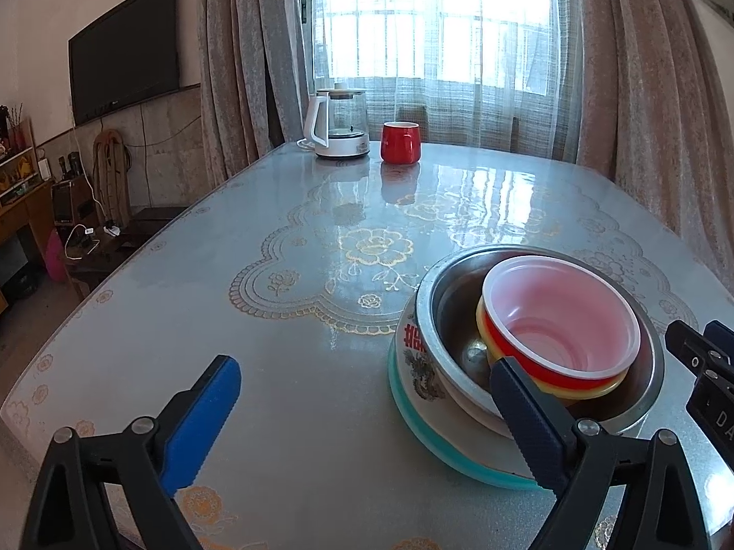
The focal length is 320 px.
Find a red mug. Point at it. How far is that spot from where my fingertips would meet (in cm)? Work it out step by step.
Where the fingertips would meet: pixel (363, 350), depth ≈ 13.1 cm
Red mug: pixel (401, 141), depth ≈ 63.3 cm
Forward = object depth − fingertip depth = 63.3 − 13.1 = 50.2 cm
Right of the fingertips ≈ 7.9 cm
Down from the fingertips ≈ -29.4 cm
Straight-line distance = √(forward² + right² + down²) = √(50.2² + 7.9² + (-29.4)²) = 58.7 cm
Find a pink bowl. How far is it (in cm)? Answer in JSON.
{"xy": [561, 324], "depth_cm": 20.9}
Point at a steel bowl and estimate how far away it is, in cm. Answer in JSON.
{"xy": [451, 319], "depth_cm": 21.1}
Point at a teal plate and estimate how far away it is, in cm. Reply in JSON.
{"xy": [451, 449], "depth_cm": 14.1}
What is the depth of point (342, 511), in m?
0.141
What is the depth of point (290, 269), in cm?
34.0
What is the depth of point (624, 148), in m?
0.751
